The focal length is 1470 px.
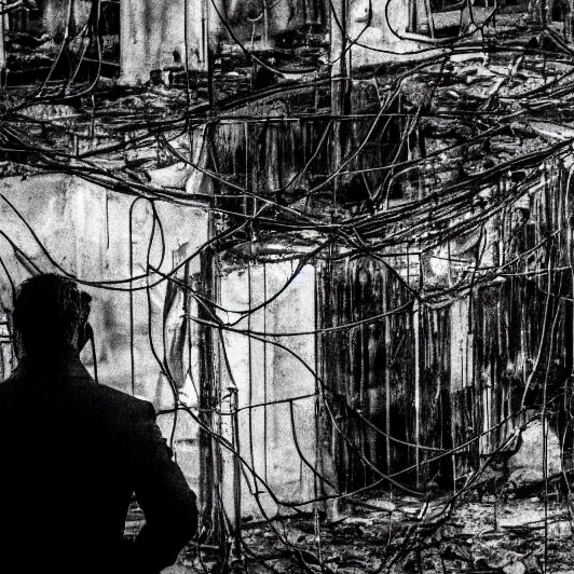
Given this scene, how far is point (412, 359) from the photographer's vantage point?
10.9 metres

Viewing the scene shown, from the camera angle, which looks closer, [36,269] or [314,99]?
[36,269]

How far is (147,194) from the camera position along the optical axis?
6.04 m

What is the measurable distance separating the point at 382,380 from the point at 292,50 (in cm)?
278

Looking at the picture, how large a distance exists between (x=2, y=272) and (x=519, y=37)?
182 inches

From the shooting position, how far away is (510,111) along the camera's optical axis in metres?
7.86

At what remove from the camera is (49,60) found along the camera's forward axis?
10764 mm

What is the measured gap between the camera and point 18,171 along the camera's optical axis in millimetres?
9120

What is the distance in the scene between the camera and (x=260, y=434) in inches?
412

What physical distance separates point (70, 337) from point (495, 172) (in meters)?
2.53

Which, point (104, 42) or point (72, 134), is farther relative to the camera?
point (104, 42)

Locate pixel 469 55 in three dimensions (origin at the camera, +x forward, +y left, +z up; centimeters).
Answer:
(1143, -144, 182)

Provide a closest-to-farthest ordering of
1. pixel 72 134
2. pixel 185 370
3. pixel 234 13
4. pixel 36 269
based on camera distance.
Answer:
pixel 36 269 < pixel 72 134 < pixel 185 370 < pixel 234 13

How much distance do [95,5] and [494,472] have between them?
4791mm

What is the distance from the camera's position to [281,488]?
1073cm

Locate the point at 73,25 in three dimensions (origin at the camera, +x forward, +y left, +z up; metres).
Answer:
(11.23, 1.64, 2.02)

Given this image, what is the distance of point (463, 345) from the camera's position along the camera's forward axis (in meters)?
10.9

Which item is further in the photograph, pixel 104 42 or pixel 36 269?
pixel 104 42

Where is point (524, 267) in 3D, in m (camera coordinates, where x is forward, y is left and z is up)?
(10.48, -1.71, 0.14)

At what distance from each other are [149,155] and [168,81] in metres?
1.20

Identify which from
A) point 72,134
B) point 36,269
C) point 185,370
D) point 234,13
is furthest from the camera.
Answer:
point 234,13

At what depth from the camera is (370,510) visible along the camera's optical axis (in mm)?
10541

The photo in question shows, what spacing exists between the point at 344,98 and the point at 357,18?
5.13 feet
